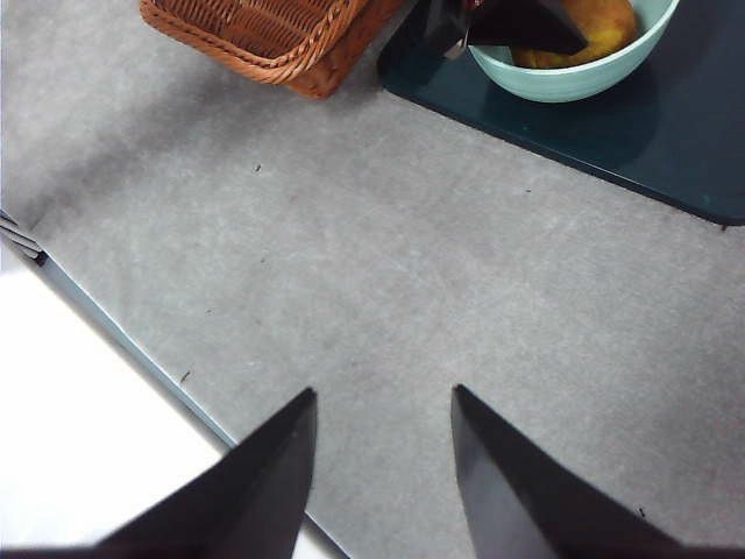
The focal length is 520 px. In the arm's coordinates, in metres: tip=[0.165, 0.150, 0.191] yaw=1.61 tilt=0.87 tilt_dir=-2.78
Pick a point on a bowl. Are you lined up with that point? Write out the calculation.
Bowl: pixel (583, 80)
Spot straight below the gripper: (499, 472)
Error right in the image ~ 0.070 m
Error up in the image ~ 0.192 m
Image right, in the arm's axes = (cos(yaw), sin(yaw)) = (cos(1.61), sin(1.61)) = (-0.039, 0.999)
Image up, in the arm's axes = (-sin(yaw), cos(yaw)) = (-0.999, -0.039)
Move = error right * image right + error up * image up = 0.070 * (-0.039, 0.999) + 0.192 * (-0.999, -0.039) = (-0.195, 0.062) m
Goal = tip + move = (0.165, 0.150) + (-0.195, 0.062) = (-0.030, 0.212) m
Length of the move = sqrt((-0.195)**2 + 0.062**2) = 0.205 m
Lined up (within 0.02 m)? 0.205 >= 0.02, so no
